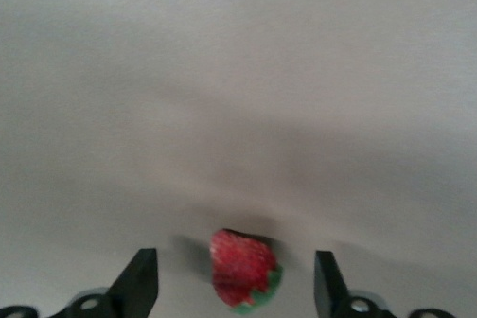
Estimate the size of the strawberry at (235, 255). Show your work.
Real span ≈ 3.6 cm
Edges: (222, 230), (261, 304)
Span in pixels = sqrt((261 - 222)^2 + (304 - 230)^2) = 84 px
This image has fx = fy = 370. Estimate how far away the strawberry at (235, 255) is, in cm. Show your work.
Depth = focal length * real span / span in pixels = 370 * 3.6 / 84 = 15.9 cm
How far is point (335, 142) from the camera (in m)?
0.163
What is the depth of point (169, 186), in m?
0.170
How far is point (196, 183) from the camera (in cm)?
16.9
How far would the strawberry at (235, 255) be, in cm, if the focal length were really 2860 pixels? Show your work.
Depth = focal length * real span / span in pixels = 2860 * 3.6 / 84 = 122.6 cm
